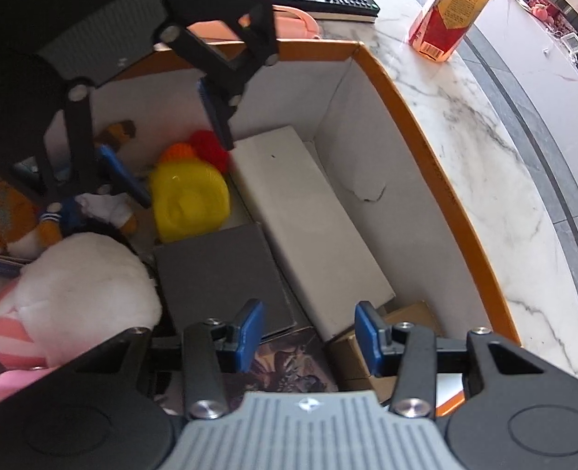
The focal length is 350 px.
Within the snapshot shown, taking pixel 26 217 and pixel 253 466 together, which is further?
pixel 26 217

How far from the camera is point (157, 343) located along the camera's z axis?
0.09m

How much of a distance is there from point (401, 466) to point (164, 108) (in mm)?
218

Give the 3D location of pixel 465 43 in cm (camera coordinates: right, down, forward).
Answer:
(84.9, -93.9, 135.8)

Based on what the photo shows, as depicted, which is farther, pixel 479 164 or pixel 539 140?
pixel 539 140

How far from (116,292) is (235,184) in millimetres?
126

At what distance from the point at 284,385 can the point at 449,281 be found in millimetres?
127

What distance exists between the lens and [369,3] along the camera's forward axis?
421mm

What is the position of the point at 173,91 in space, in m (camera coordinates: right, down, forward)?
(-0.072, -0.087, 0.192)

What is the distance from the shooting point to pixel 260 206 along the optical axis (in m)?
0.25

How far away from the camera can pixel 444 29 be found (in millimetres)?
387

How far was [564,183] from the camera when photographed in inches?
44.69

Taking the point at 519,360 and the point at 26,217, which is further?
the point at 26,217

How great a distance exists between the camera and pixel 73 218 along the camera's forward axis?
0.615 ft

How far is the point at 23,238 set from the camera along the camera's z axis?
0.17 metres

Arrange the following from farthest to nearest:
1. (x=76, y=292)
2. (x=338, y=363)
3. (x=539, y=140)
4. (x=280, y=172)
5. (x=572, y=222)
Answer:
(x=539, y=140), (x=572, y=222), (x=280, y=172), (x=338, y=363), (x=76, y=292)

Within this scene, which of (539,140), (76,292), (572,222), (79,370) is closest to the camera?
(79,370)

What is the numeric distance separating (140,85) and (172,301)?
0.432 ft

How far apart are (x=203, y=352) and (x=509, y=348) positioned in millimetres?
76

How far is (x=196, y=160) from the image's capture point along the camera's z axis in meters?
0.23

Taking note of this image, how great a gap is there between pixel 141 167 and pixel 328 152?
15.4 centimetres

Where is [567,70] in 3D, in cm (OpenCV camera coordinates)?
(123.9, -73.7, 105.8)

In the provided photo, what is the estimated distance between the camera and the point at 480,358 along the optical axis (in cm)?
7.1
